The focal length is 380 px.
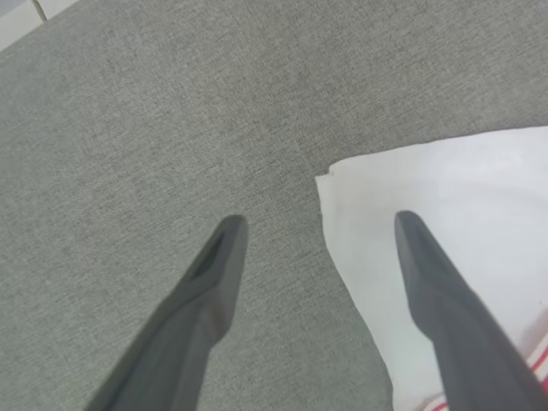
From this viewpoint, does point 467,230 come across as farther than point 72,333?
No

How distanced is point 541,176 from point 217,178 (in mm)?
145

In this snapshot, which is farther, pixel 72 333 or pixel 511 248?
pixel 72 333

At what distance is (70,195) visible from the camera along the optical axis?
0.613ft

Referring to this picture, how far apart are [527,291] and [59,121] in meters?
0.229

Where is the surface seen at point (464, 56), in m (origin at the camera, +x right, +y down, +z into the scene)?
(0.084, -0.067, 0.152)

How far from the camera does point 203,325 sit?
0.080m

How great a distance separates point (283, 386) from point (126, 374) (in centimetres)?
12.5

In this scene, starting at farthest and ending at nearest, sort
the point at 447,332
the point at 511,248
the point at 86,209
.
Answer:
the point at 86,209 > the point at 511,248 > the point at 447,332

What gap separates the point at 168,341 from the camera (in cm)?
7.3

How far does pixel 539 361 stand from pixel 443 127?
118 mm

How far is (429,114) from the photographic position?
6.13 inches

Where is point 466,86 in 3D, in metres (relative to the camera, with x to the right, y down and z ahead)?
(0.085, -0.053, 0.152)

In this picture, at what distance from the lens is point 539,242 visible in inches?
5.92

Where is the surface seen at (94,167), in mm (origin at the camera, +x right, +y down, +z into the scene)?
(-80, -18, 184)

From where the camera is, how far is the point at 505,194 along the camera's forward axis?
15.1cm

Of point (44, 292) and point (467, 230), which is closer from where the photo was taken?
point (467, 230)

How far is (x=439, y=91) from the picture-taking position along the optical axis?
15.5cm

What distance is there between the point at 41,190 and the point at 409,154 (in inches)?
6.65

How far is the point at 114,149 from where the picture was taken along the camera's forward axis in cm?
18.2

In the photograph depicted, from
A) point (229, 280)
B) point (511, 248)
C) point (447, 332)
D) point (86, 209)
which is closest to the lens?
point (447, 332)

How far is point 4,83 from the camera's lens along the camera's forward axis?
19.3cm

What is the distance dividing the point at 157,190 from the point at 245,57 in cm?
7.2
